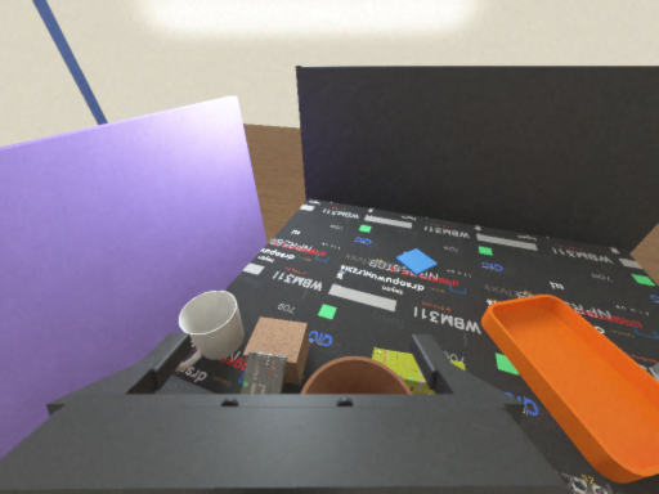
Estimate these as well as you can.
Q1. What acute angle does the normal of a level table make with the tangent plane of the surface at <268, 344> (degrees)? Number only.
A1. 90

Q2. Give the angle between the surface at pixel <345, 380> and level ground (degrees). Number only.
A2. 90

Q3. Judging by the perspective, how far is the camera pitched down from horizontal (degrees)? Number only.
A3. 38

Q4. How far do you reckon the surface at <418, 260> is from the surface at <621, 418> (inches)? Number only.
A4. 13.3

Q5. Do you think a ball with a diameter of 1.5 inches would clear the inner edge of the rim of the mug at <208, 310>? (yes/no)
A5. Yes.

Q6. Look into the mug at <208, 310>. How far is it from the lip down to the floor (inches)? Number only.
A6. 2.7

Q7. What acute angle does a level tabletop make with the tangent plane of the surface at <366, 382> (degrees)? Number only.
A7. 90

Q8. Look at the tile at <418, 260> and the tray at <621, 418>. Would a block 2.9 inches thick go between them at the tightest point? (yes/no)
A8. Yes.

